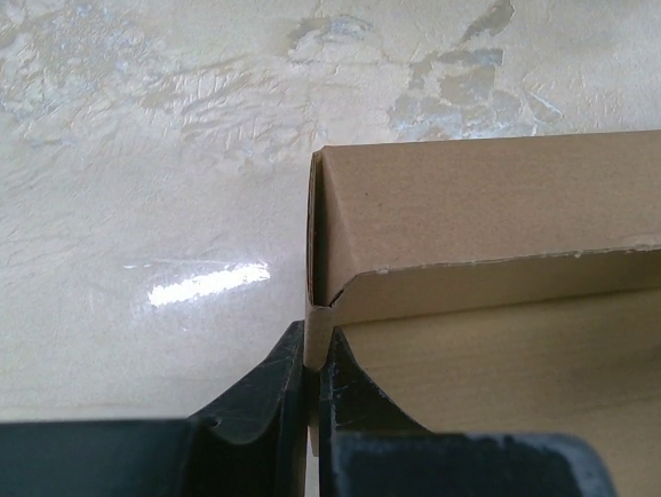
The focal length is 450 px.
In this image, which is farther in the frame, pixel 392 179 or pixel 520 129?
pixel 520 129

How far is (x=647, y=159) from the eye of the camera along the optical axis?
11.2 centimetres

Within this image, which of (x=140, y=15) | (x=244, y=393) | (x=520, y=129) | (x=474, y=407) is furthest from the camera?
(x=140, y=15)

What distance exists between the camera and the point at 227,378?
0.22m

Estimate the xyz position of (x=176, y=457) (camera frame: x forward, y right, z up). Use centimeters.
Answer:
(3.2, -1.1, -1.5)

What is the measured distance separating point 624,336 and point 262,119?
20.1 cm

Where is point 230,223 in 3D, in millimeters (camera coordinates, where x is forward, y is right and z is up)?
(227, -50, 12)

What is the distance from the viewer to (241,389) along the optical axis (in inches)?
3.56

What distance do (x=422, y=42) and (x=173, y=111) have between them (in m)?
0.14

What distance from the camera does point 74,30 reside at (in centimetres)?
24.5

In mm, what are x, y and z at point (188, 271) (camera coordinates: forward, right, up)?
(225, -71, -12)

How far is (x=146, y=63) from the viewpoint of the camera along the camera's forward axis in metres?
0.24

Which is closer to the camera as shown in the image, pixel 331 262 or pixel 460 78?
pixel 331 262

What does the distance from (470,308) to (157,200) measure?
163mm

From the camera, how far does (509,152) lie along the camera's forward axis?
11.4 centimetres

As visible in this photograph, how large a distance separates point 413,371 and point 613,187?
107 millimetres

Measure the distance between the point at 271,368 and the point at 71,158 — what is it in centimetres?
19.5

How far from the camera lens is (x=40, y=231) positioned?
23.2 centimetres

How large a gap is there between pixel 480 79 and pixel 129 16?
0.19 metres

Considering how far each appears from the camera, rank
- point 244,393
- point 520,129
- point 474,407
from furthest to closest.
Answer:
point 520,129 → point 474,407 → point 244,393

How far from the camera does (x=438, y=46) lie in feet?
0.76

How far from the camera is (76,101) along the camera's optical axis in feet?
0.79
